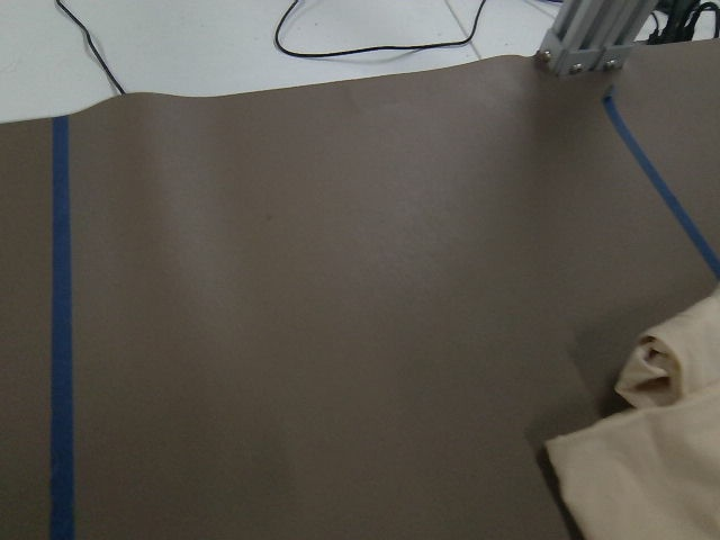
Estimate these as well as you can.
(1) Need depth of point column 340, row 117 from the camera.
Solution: Close to 37.9 cm.
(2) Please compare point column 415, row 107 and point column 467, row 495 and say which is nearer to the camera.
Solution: Looks like point column 467, row 495.
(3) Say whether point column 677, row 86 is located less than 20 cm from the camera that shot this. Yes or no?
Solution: No.
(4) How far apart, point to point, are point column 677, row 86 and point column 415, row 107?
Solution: I get 23.0 cm.
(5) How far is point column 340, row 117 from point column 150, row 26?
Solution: Straight line: 32.7 cm.
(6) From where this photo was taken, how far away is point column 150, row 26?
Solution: The camera is 56.9 cm from point column 150, row 26.
